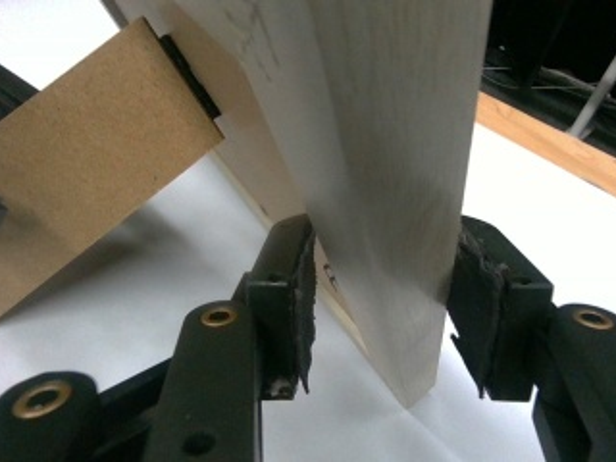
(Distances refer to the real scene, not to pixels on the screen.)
**Question:** How far apart, point to point, are the spot at pixel column 218, row 172 and the spot at pixel column 164, row 154? Reply in plain English.
**Answer:** Straight line: 0.120 m.

**Question:** Guess how far the spot at pixel column 393, row 434 is from the lens. Reply in plain English.
**Answer:** It's 0.183 m away.

**Question:** Need depth of the spot at pixel column 218, row 172 from the camera. Reply in plain English.
**Answer:** The spot at pixel column 218, row 172 sits about 0.293 m away.

